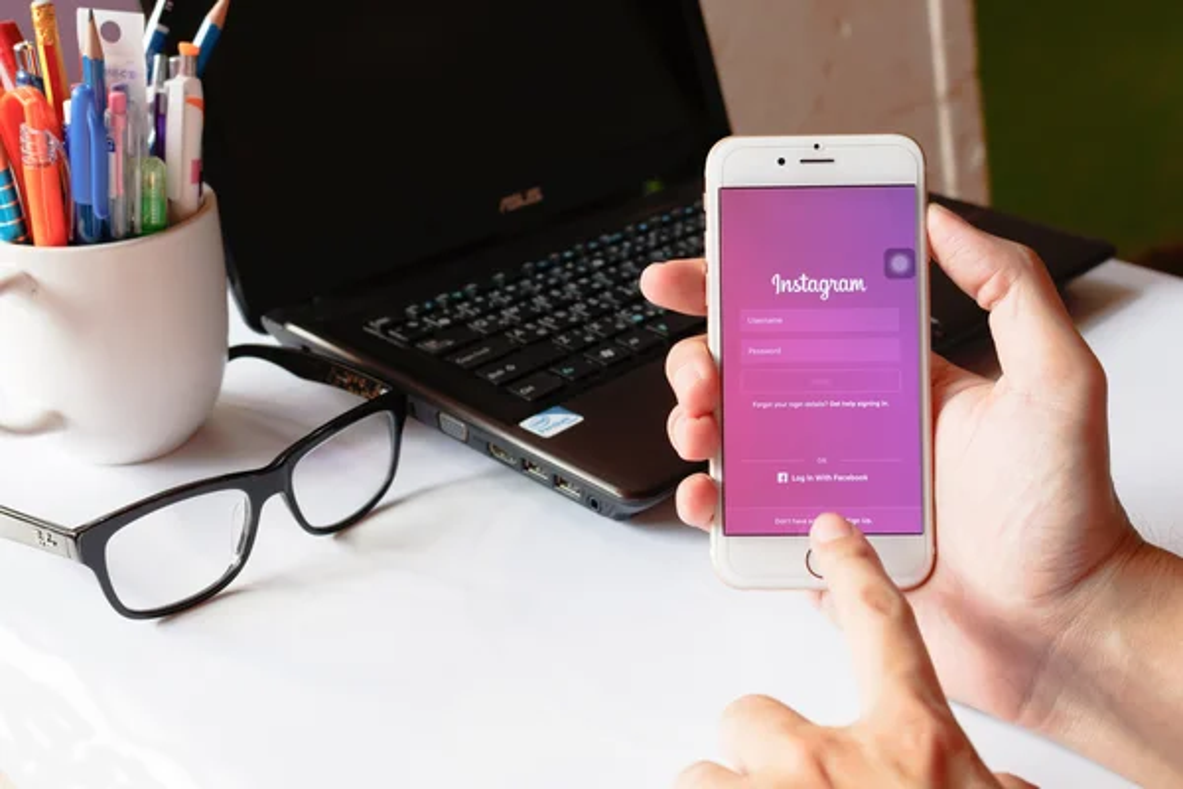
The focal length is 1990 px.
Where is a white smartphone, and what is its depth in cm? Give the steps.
Position in the image: (821, 352)
Edge pixels: (817, 139), (821, 584)
Size in the image = √((821 - 817)² + (584 - 139)²) = 445 px
Real size ≈ 16.3 cm
Depth = focal length · real size / size in the image = 1990 · 16.3 / 445 = 72.9 cm
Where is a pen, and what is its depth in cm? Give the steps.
Position in the image: (184, 137)
Edge pixels: (182, 217), (188, 42)
Size in the image = √((188 - 182)² + (217 - 42)²) = 175 px
Real size ≈ 6.9 cm
Depth = focal length · real size / size in the image = 1990 · 6.9 / 175 = 78.5 cm
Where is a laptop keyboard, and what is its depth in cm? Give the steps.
Position in the image: (558, 312)
Edge pixels: (369, 332), (700, 253)
Size in the image = √((700 - 369)² + (332 - 253)²) = 340 px
Real size ≈ 15.0 cm
Depth = focal length · real size / size in the image = 1990 · 15.0 / 340 = 87.8 cm
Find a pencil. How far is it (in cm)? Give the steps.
Position in the image: (95, 64)
Edge pixels: (89, 12), (101, 115)
Size in the image = √((101 - 89)² + (115 - 12)²) = 104 px
Real size ≈ 3.9 cm
Depth = focal length · real size / size in the image = 1990 · 3.9 / 104 = 74.6 cm
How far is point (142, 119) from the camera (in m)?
0.78
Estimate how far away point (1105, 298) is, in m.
0.96
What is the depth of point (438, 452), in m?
0.84
